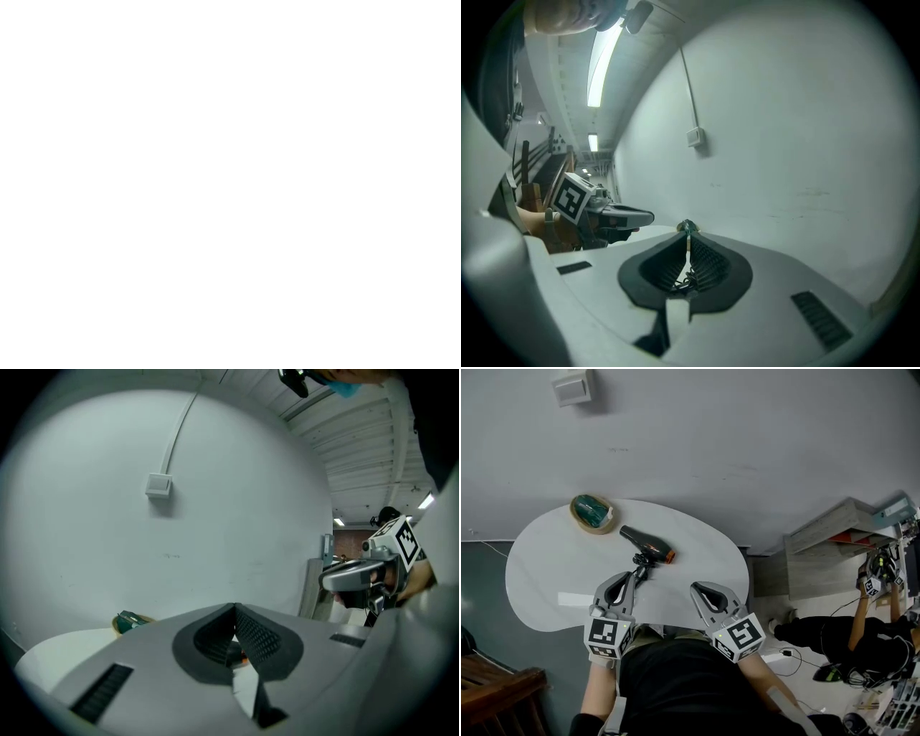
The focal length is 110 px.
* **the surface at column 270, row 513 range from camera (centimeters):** 61
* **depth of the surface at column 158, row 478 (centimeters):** 31
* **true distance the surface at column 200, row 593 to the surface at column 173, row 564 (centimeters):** 17
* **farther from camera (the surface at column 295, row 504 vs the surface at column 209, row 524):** surface at column 295, row 504
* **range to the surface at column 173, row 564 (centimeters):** 40
